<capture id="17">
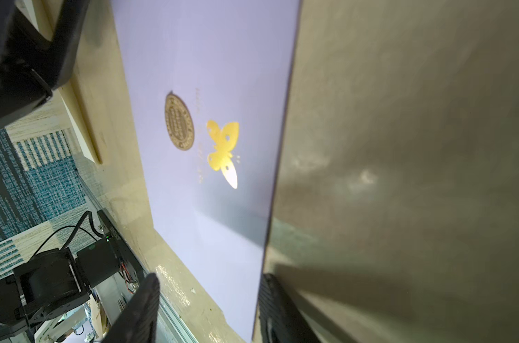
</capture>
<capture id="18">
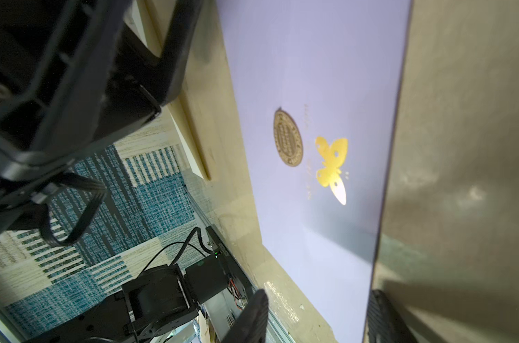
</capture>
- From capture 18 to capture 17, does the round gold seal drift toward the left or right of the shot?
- left
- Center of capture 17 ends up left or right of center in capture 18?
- right
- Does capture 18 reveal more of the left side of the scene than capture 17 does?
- yes
